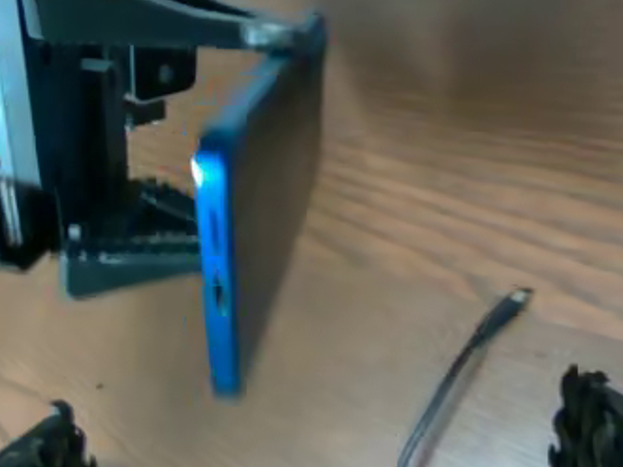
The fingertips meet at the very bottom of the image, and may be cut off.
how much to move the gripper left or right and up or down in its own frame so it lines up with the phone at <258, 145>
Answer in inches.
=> It's 0.4 inches left and 1.2 inches up in the gripper's frame.
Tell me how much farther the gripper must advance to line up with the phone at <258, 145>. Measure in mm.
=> Something like 66 millimetres.
